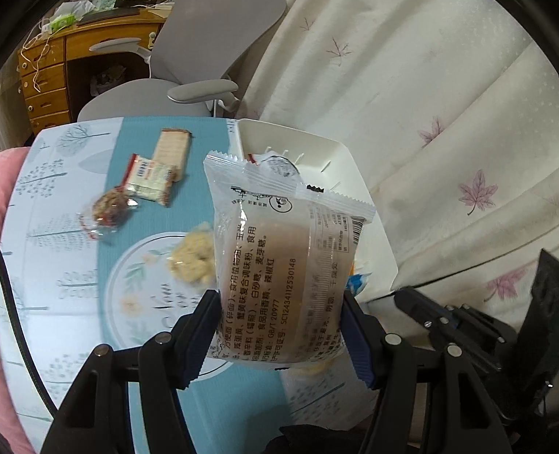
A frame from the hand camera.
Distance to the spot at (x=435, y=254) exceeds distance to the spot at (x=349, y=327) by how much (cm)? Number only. 17.5
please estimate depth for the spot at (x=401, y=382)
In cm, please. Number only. 4.8
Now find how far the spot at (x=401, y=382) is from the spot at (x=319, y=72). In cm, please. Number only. 51.7
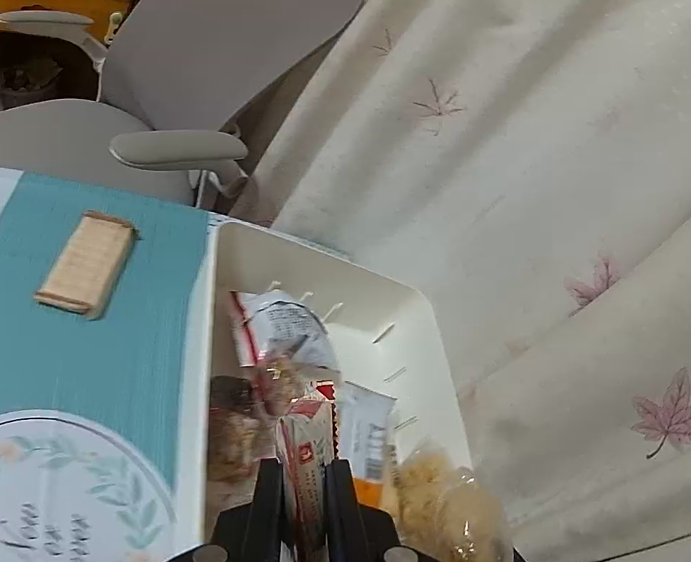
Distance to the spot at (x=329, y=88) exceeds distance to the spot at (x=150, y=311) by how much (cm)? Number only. 20.1
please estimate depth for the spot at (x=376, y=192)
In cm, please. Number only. 52.5
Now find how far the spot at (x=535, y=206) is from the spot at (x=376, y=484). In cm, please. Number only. 28.5
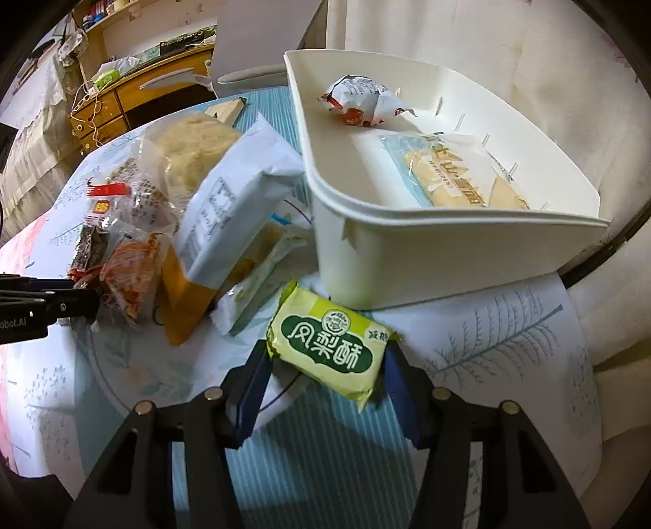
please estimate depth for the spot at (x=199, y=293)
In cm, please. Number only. 11.8
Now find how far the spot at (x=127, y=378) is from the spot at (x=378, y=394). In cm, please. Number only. 15.6
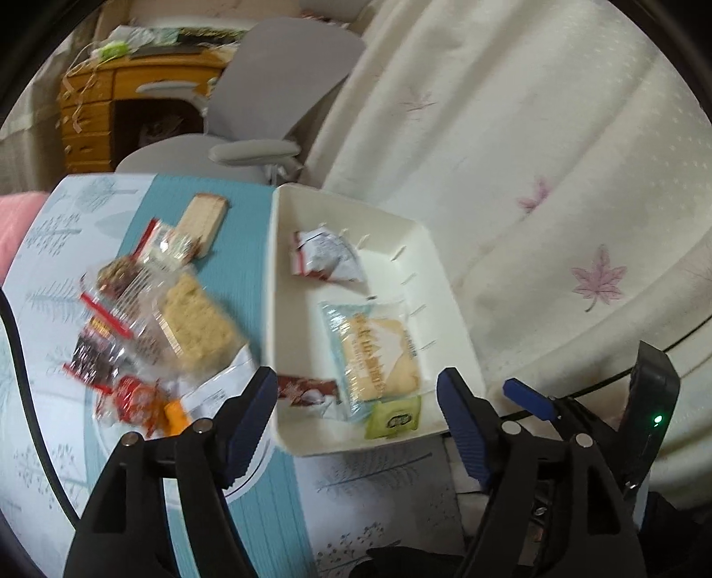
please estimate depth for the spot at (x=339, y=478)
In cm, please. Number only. 25.0
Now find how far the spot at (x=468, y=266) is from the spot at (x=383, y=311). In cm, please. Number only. 12.6
